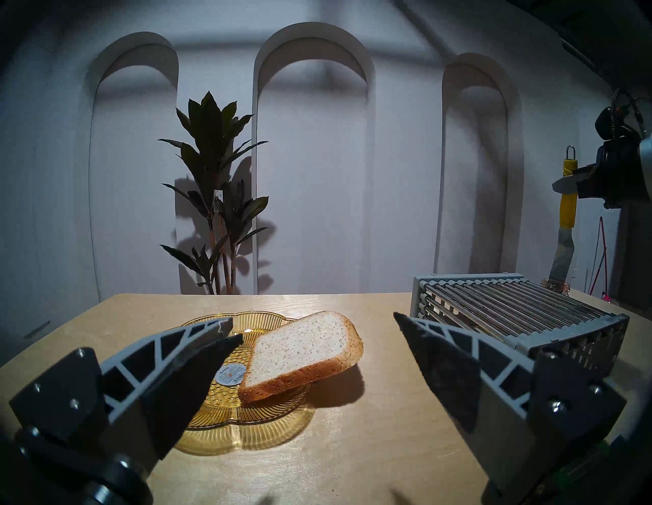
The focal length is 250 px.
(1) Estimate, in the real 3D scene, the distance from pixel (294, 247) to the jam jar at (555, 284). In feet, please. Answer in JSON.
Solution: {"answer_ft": 5.2}
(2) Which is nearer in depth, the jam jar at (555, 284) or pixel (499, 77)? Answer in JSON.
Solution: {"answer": "jam jar at (555, 284)"}
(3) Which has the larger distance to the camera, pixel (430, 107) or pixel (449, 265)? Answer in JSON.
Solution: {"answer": "pixel (449, 265)"}
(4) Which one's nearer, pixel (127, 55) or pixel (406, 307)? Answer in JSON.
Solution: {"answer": "pixel (406, 307)"}
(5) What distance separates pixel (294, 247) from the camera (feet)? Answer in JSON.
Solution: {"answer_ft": 6.0}
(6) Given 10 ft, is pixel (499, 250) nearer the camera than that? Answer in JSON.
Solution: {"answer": true}
